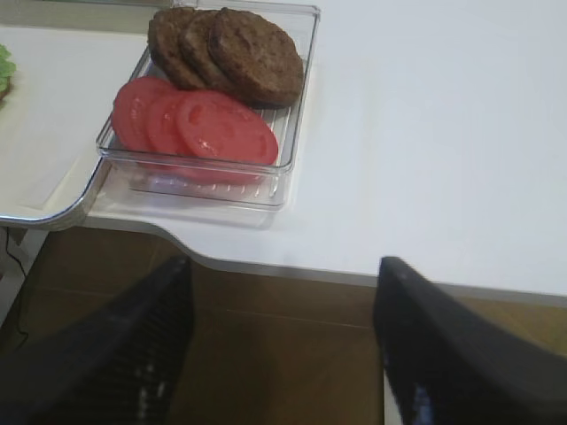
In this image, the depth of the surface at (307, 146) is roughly 36.2 centimetres.
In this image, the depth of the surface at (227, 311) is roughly 110.6 centimetres.
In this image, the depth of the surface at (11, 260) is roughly 111.6 centimetres.
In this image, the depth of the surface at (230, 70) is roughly 33.7 centimetres.
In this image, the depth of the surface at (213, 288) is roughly 113.8 centimetres.
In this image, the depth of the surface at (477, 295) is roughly 30.3 centimetres.
